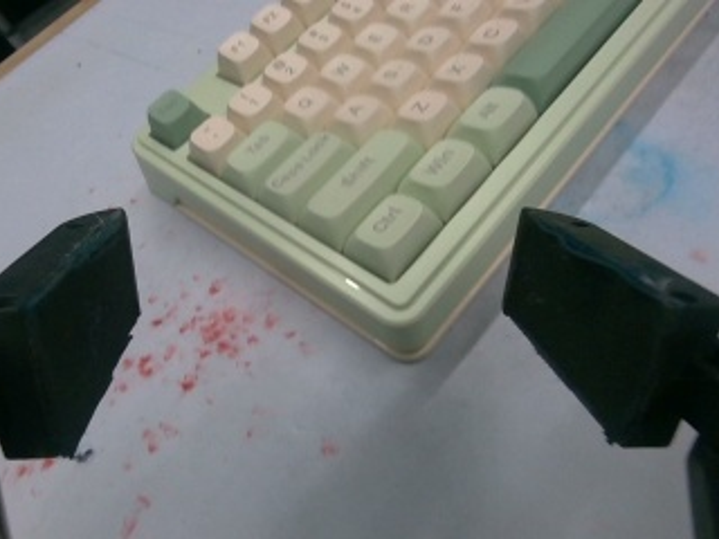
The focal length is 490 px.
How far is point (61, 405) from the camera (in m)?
0.074
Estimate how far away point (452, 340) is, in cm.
13.6
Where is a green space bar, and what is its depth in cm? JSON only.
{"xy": [547, 64], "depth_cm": 14.3}
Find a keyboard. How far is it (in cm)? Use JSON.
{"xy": [385, 120], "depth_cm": 15.6}
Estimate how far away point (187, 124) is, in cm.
18.2
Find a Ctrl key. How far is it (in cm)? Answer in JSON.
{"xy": [401, 227], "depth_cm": 12.8}
